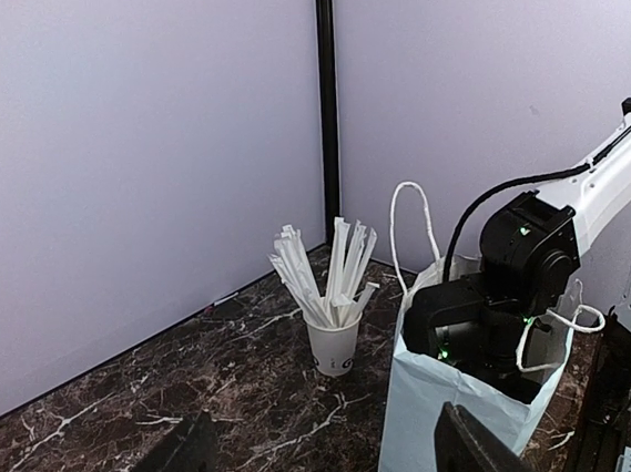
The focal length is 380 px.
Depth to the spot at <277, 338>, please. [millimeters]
Its depth is about 683 millimeters.
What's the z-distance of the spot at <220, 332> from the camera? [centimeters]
Estimated at 70.0 centimeters.
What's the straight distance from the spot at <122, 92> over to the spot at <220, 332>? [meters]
Straight line: 0.474 meters.
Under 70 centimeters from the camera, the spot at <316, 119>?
no
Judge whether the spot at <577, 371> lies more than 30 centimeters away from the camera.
yes
